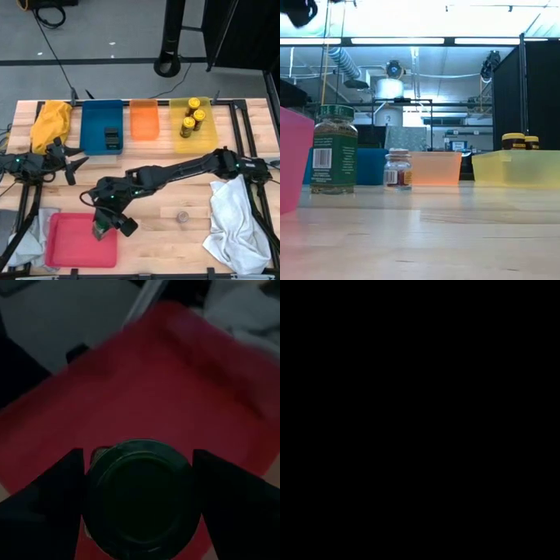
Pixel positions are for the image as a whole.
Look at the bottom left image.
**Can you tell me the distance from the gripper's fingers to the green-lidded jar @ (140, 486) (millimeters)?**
18

